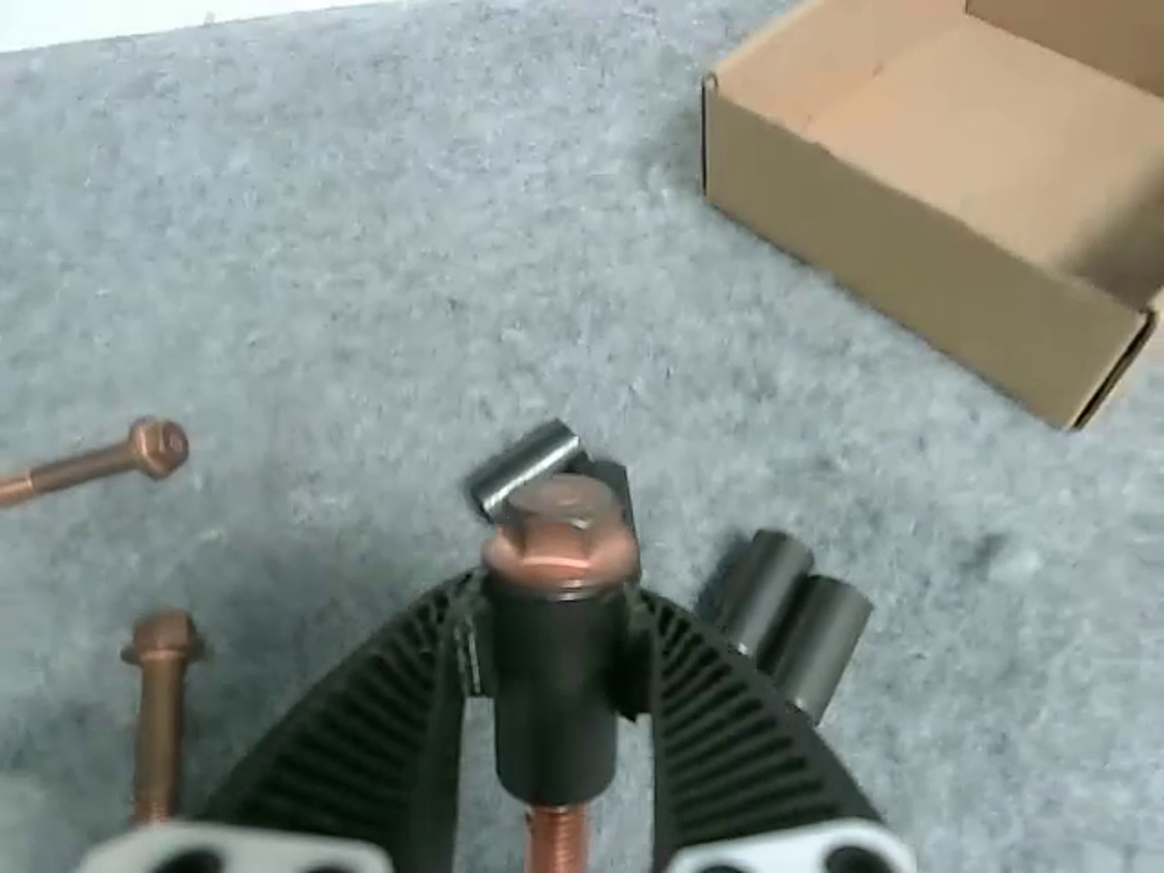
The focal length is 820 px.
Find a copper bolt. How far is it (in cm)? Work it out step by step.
Position in the image: (155, 446)
Edge pixels: (26, 471), (188, 442)
Size in the image = √((188 - 26)² + (471 - 442)²) = 165 px
Real size ≈ 5.3 cm
Depth = focal length × real size / size in the image = 820 × 5.3 / 165 = 26.3 cm
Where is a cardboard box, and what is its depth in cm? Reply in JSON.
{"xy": [955, 155], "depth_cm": 30.0}
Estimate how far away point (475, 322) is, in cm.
28.4
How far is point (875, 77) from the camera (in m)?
0.326
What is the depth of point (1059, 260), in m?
0.269
